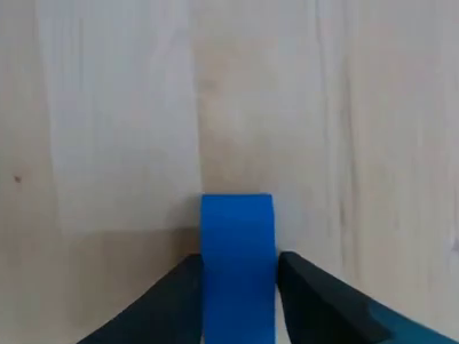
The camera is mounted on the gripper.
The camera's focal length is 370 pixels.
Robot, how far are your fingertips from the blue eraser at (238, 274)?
roughly 2.3 centimeters
